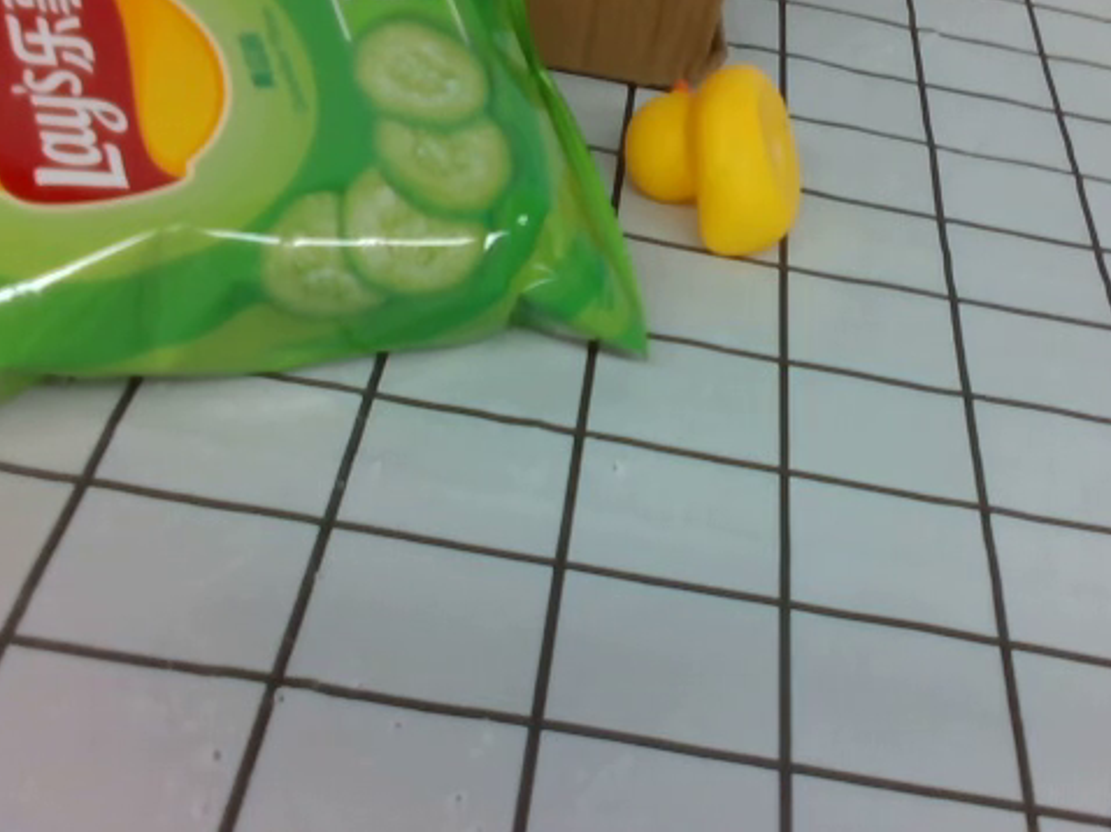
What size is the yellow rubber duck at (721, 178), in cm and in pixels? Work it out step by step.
Physical span ≈ 5.1 cm
Edges: (684, 83), (750, 252)
Span in the image = √((750 − 684)² + (252 − 83)²) = 181 px
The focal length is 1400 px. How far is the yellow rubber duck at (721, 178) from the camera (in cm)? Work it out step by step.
Distance from the camera = focal length × physical span / span in the image = 1400 × 5.1 / 181 = 39.4 cm
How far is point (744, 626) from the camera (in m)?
0.292
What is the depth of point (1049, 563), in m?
0.324
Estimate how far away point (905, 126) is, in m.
0.454
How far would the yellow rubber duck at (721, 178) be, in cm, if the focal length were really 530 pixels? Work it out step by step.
Distance from the camera = focal length × physical span / span in the image = 530 × 5.1 / 181 = 14.9 cm
